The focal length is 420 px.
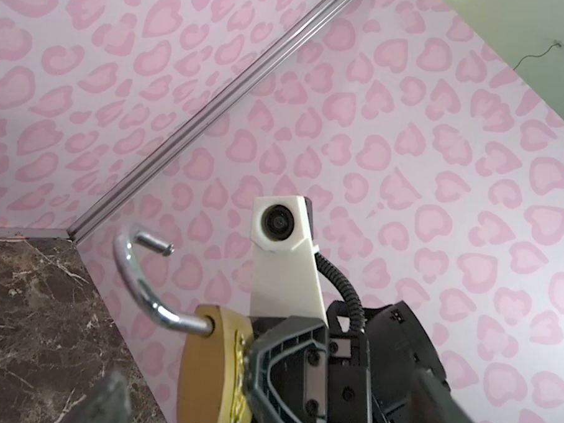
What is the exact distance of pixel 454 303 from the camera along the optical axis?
837mm

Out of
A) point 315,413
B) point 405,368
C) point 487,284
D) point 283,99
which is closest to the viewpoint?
point 315,413

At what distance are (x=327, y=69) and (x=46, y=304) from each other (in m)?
0.685

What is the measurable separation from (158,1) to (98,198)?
0.481 meters

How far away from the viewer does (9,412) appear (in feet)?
1.833

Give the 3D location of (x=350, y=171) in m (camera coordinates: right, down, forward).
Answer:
(0.138, -0.082, 0.874)

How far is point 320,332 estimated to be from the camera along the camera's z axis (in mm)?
244

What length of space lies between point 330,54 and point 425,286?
1.589 ft

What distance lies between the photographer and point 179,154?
0.936 m

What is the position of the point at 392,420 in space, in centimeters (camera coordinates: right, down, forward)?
(7.7, 13.5, 31.8)

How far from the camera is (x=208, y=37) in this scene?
71.2cm

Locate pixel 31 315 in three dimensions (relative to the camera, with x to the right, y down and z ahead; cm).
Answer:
(-40.7, 15.4, 68.2)

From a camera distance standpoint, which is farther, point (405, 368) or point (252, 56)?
point (252, 56)

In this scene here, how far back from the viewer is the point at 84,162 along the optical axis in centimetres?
76.9

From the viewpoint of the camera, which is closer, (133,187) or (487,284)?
(487,284)

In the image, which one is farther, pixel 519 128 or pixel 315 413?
pixel 519 128

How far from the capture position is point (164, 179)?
941mm

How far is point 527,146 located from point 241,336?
83.2 centimetres

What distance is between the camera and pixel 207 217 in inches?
36.28

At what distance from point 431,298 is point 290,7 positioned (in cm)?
60.5

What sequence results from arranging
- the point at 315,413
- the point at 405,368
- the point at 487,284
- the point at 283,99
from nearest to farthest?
the point at 315,413
the point at 405,368
the point at 487,284
the point at 283,99

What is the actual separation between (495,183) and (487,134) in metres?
0.092

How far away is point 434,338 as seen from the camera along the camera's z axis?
0.840 m
